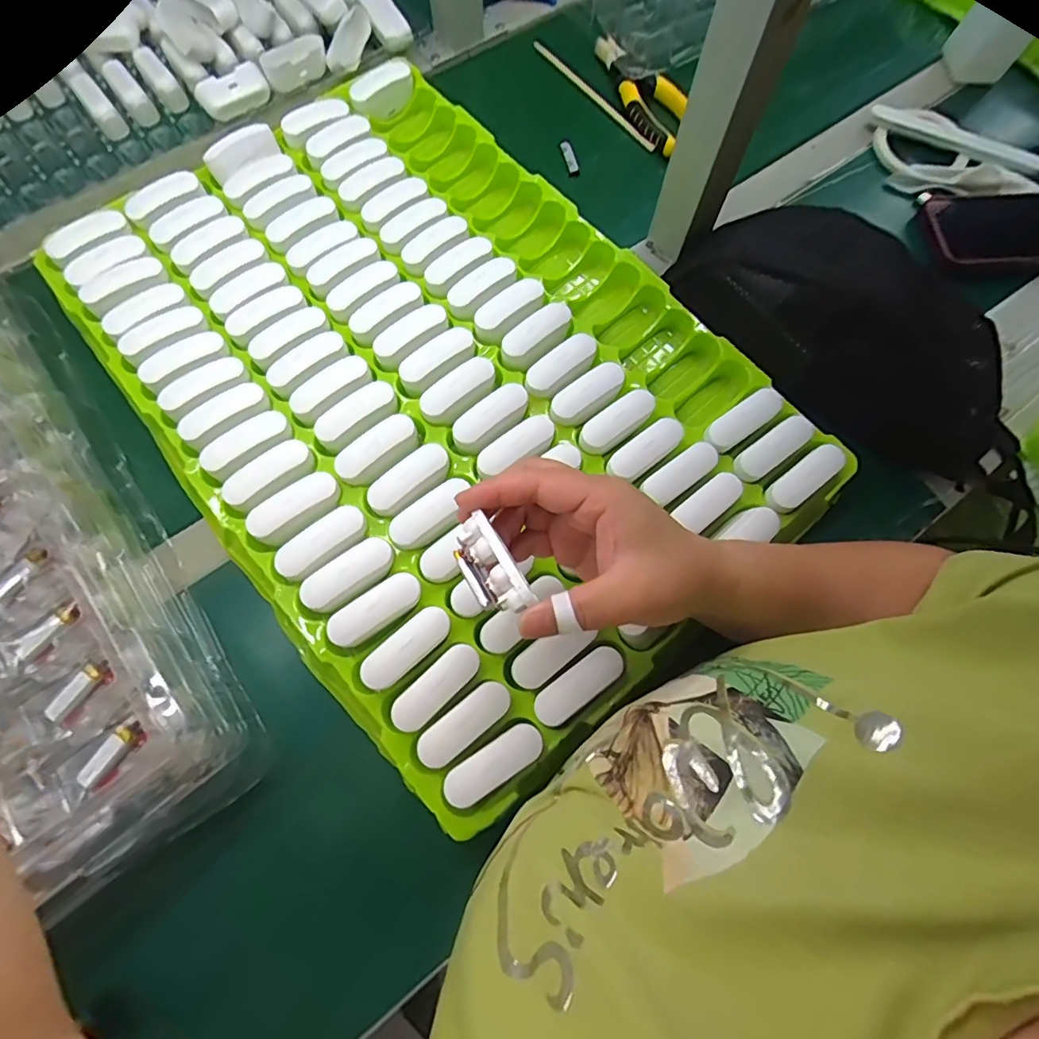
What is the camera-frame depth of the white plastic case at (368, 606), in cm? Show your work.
Edges: (329, 641), (418, 581)
Actual span across the line of sight ≈ 7.0 cm
Span in the image = √((418 − 329)² + (641 − 581)²) = 107 px
Focal length ≈ 540 px
Distance = focal length × actual span ÷ span in the image = 540 × 7.0 ÷ 107 = 35.3 cm
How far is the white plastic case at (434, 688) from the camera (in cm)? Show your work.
Edges: (394, 727), (475, 650)
Actual span across the line of sight ≈ 7.2 cm
Span in the image = √((475 − 394)² + (727 − 650)²) = 112 px
Distance = focal length × actual span ÷ span in the image = 540 × 7.2 ÷ 112 = 34.7 cm
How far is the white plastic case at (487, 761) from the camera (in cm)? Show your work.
Edges: (445, 800), (540, 733)
Actual span across the line of sight ≈ 7.2 cm
Span in the image = √((540 − 445)² + (800 − 733)²) = 116 px
Distance = focal length × actual span ÷ span in the image = 540 × 7.2 ÷ 116 = 33.5 cm
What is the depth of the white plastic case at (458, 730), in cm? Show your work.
Edges: (419, 761), (506, 688)
Actual span across the line of sight ≈ 7.2 cm
Span in the image = √((506 − 419)² + (761 − 688)²) = 114 px
Distance = focal length × actual span ÷ span in the image = 540 × 7.2 ÷ 114 = 34.1 cm
